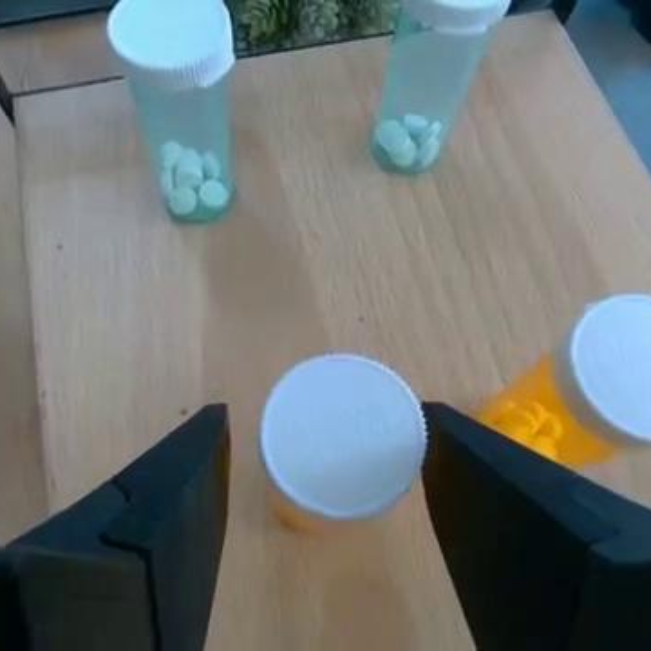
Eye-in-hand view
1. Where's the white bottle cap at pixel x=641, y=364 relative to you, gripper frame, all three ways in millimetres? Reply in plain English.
Roughly 50 mm to the right, 16 mm up and 8 mm back.
